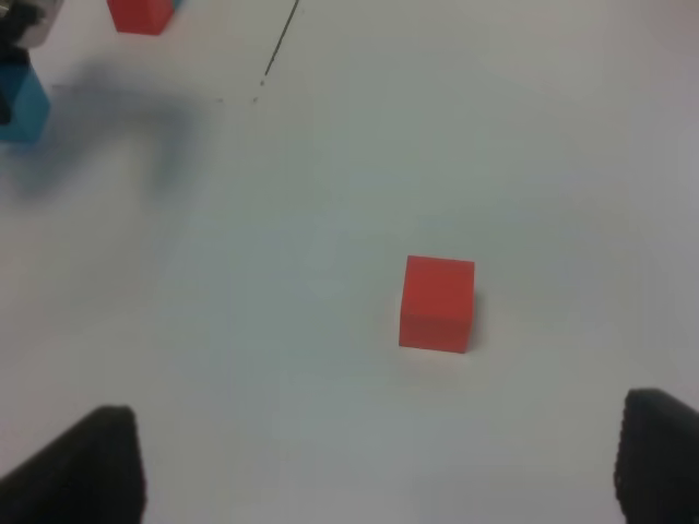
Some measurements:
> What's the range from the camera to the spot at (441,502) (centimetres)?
Roughly 34.2 centimetres.
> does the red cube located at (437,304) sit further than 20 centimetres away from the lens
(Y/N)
Y.
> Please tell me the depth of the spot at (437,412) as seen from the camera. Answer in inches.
Roughly 14.7 inches.
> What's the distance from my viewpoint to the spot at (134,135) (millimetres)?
Roughly 525 millimetres.
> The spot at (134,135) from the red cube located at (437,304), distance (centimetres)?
Roughly 29.3 centimetres.
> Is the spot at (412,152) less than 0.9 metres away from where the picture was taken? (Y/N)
Y.
